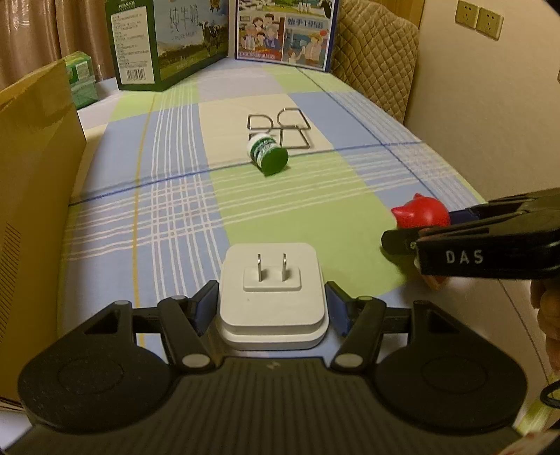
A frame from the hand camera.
what is distance of the blue picture box at column 283, row 31 to the camera
Give it in centimeters. Roughly is fine. Reply in plain English.

Estimated at 46 cm.

what is distance of the small green box at column 82, row 79 to the camera
Give it in centimeters. Roughly is fine. Reply in plain English.

Estimated at 33 cm.

what is distance of the green milk carton box at column 164, row 38 to the camera
Give it in centimeters. Roughly is fine. Reply in plain English.

Estimated at 34 cm.

what is distance of the figurine at column 422, row 211 to the camera
Give it in centimeters. Roughly is fine. Reply in plain English.

Estimated at 17 cm.

what is distance of pixel column 277, row 190 to the camera
Give it in centimeters. Roughly is fine. Reply in plain English.

Estimated at 24 cm.

what is distance of the small green-capped bottle at column 267, row 154 to the camera
Give it in centimeters. Roughly is fine. Reply in plain English.

Estimated at 24 cm.

Could you estimate how far the white plug adapter at column 272, row 290 is from the camera in centimeters? Roughly is fine. Reply in plain English.

Estimated at 13 cm.

Of pixel column 285, row 192 and pixel column 226, row 305, which is a longer way from the camera? Reply in plain English.

Pixel column 285, row 192, it's more distant.

